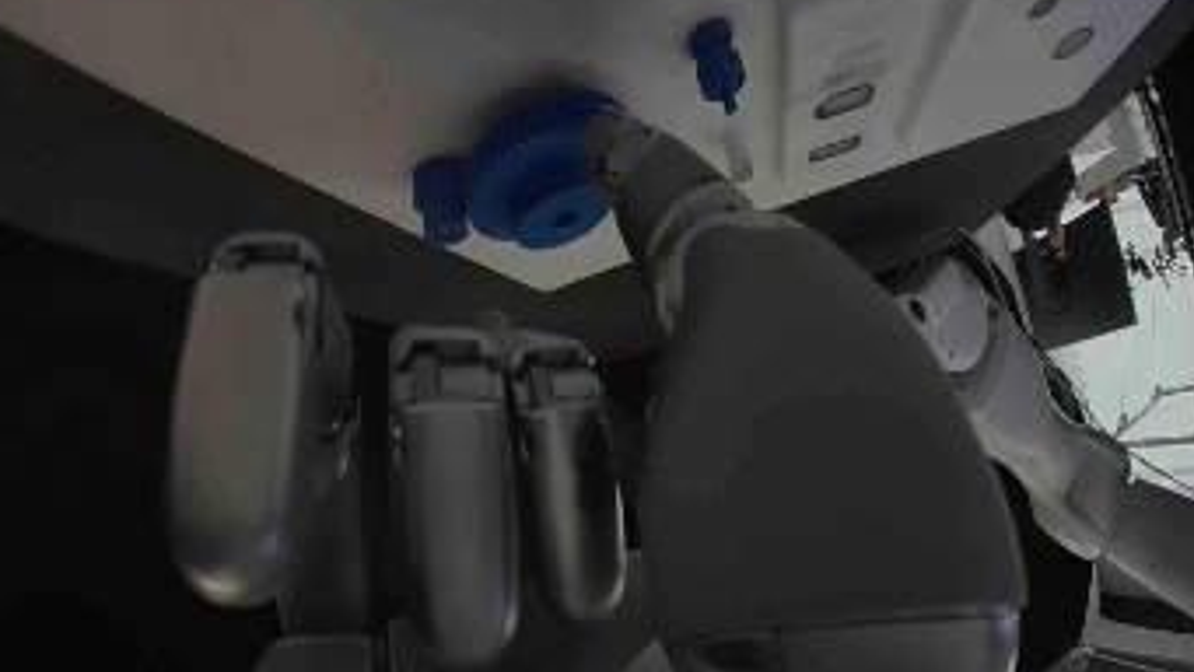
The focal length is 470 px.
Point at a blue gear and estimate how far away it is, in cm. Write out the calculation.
Pixel: (526, 187)
Edge pixels: (539, 99), (539, 246)
Size in the image = 246 - 99 = 147 px
Real size ≈ 4.9 cm
Depth = focal length · real size / size in the image = 470 · 4.9 / 147 = 15.7 cm
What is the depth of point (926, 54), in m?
0.15
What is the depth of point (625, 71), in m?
0.14
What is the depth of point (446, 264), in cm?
24.2
